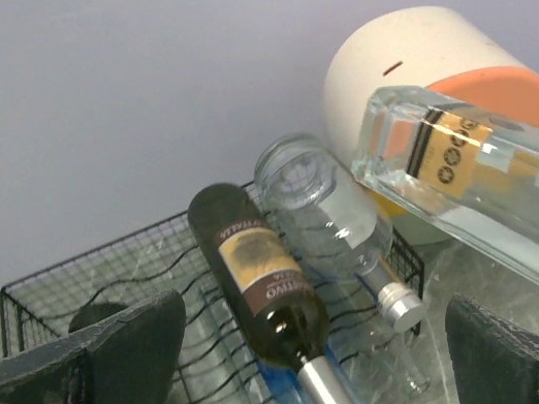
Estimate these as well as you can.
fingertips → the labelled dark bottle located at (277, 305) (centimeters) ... 22.6
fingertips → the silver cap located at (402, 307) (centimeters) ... 22.6
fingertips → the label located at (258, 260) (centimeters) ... 25.2
